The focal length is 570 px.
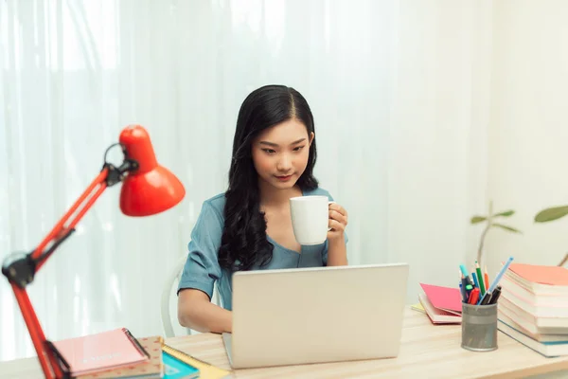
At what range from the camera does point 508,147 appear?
7.91 feet

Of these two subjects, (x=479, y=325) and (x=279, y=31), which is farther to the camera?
(x=279, y=31)

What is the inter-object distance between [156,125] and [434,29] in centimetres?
123

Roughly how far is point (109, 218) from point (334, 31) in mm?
1115

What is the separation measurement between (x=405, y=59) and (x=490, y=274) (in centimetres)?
105

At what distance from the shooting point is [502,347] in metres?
1.13

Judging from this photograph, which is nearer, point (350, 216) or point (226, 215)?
point (226, 215)

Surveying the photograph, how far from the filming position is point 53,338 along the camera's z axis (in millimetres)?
1952

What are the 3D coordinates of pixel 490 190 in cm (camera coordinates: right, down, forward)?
(92, 1, 253)

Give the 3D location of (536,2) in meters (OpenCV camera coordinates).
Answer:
(1.00, -0.74, 2.24)

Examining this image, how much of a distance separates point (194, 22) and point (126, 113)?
0.40m

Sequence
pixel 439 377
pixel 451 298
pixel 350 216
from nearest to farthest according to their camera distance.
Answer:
pixel 439 377 < pixel 451 298 < pixel 350 216

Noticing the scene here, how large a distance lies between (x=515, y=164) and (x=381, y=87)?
66 cm

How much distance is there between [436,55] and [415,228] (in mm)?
744

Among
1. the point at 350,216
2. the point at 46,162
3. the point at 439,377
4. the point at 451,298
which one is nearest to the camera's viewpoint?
the point at 439,377

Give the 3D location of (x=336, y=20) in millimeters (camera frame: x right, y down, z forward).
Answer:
(207, -667, 2236)

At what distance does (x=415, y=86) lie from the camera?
238cm

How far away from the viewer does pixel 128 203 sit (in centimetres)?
78

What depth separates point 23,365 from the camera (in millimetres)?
1060

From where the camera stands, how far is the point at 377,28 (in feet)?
7.55

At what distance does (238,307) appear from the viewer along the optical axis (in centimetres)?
96

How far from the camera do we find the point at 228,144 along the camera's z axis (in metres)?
2.11
